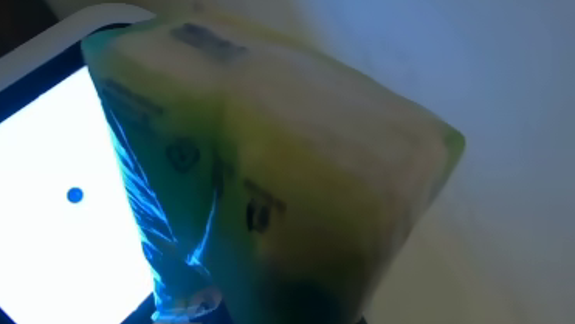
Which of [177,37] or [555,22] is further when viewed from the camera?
[555,22]

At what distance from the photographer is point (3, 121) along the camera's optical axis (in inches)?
5.30

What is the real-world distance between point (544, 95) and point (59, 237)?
147mm

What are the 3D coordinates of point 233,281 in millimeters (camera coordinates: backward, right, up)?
(-69, -7, -16)

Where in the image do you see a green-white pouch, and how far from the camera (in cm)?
(258, 206), 6.4 cm

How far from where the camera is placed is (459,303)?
0.691 ft

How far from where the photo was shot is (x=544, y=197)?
16.8 cm

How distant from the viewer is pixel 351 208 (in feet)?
0.204

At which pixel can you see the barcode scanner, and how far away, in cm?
(24, 245), 13.4 cm

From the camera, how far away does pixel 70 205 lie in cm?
14.4

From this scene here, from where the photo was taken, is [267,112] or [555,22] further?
[555,22]

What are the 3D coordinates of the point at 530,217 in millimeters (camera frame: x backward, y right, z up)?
(-175, 84, -19)

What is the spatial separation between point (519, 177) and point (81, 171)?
0.458 feet

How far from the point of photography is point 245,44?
78mm

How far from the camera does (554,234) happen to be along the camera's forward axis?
0.570 ft

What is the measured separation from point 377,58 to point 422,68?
0.015 m

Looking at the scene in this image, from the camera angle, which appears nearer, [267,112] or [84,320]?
[267,112]

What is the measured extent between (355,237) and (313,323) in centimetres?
1.2

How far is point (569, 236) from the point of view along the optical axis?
0.171 metres
